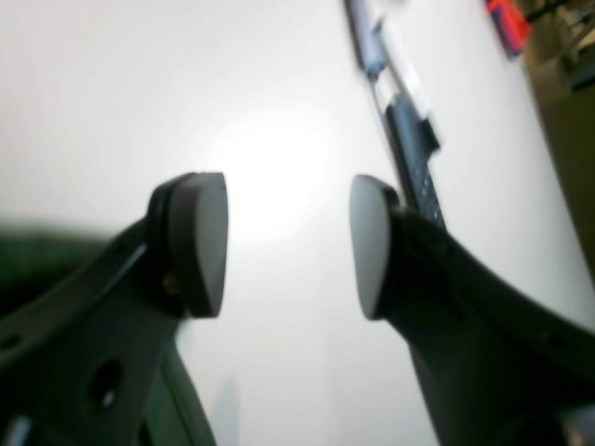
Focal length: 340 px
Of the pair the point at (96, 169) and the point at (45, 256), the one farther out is the point at (96, 169).
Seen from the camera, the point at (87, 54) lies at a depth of 165 mm.
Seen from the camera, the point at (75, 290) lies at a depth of 66 mm.
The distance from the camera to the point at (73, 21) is 164 mm.
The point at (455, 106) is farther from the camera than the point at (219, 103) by 249 mm.
